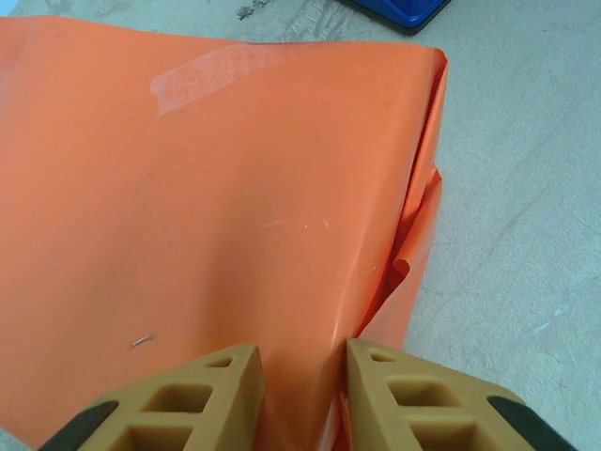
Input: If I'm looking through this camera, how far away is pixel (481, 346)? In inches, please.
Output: 5.4in.
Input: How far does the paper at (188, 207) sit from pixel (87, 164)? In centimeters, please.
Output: 4.6cm.
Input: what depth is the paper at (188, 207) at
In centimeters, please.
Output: 10.6cm.
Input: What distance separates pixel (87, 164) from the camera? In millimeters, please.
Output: 124mm.
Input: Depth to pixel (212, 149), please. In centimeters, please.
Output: 11.1cm.
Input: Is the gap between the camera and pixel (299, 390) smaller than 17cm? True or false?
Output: True.
